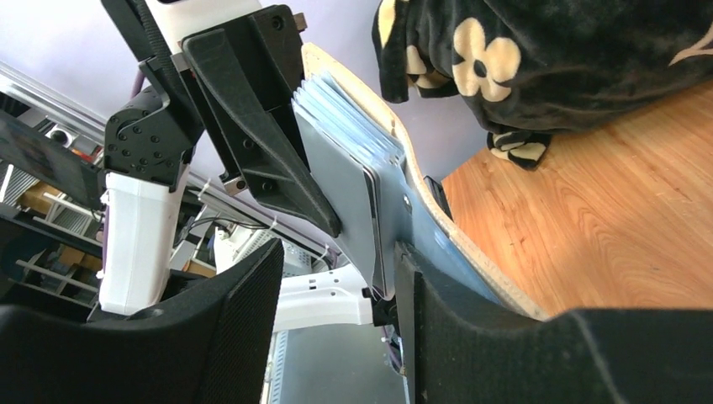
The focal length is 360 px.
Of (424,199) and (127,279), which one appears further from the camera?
(127,279)

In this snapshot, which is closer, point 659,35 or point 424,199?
point 424,199

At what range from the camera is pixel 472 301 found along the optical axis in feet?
0.277

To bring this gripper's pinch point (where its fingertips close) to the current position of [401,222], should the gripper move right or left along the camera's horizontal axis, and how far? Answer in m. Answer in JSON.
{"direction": "right", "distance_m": 0.024}

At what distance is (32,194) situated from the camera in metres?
3.518

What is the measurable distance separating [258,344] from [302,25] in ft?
0.597

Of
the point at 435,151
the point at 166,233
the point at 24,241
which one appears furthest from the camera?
the point at 24,241

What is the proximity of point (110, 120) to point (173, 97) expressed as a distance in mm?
49

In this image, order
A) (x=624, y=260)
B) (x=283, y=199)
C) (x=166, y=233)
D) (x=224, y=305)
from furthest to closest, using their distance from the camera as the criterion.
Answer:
(x=624, y=260), (x=166, y=233), (x=283, y=199), (x=224, y=305)

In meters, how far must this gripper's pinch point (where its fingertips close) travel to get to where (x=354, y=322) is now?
0.311

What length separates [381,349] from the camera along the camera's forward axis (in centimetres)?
58.5

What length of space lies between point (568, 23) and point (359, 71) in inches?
12.56

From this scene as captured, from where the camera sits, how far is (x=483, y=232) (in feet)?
1.764

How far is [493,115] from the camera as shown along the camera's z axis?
1.570 feet

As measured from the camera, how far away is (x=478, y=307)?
0.079 m

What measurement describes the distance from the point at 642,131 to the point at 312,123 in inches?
18.25

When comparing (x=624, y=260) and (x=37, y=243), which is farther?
(x=37, y=243)

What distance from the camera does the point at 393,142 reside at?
11.9cm

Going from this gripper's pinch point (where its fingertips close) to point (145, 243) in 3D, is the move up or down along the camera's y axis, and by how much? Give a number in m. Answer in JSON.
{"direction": "down", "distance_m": 0.022}

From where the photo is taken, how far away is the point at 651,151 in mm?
405

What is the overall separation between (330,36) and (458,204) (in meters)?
0.340

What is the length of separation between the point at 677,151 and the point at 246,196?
0.671 m

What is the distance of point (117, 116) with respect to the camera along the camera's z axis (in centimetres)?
27.0

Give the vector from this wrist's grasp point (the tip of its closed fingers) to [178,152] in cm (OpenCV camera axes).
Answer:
(-13.5, -5.8, 14.2)

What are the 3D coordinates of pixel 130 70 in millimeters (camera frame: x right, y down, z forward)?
(-360, -210, 580)

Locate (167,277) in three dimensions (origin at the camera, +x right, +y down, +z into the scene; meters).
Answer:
(-0.203, 0.085, 0.395)

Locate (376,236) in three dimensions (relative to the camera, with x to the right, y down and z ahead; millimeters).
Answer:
(9, 15, 147)
